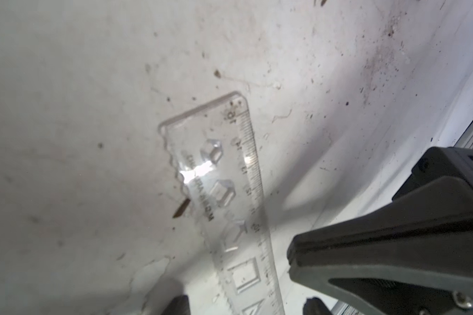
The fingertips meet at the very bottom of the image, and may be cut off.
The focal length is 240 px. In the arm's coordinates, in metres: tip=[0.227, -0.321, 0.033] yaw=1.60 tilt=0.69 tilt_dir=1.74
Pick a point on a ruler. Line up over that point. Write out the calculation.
Ruler: pixel (208, 136)
Where the gripper would land: (223, 281)
Gap right in the image ≈ -0.005 m
Gap up in the image ≈ 0.064 m
Image right, in the arm's axes = (cos(yaw), sin(yaw)) = (cos(1.60), sin(1.60)) = (-0.029, 1.000)
Image up, in the arm's axes = (-sin(yaw), cos(yaw)) = (-1.000, -0.029)
Move = gap right * image right + gap up * image up = -0.005 * (-0.029, 1.000) + 0.064 * (-1.000, -0.029) = (-0.064, -0.007) m
Target = tip + move = (0.227, -0.321) + (-0.064, -0.007) = (0.163, -0.328) m
Length of the move = sqrt((-0.064)^2 + (-0.007)^2) = 0.064 m
Lined up before the move (within 0.02 m)? 0.064 >= 0.02, so no
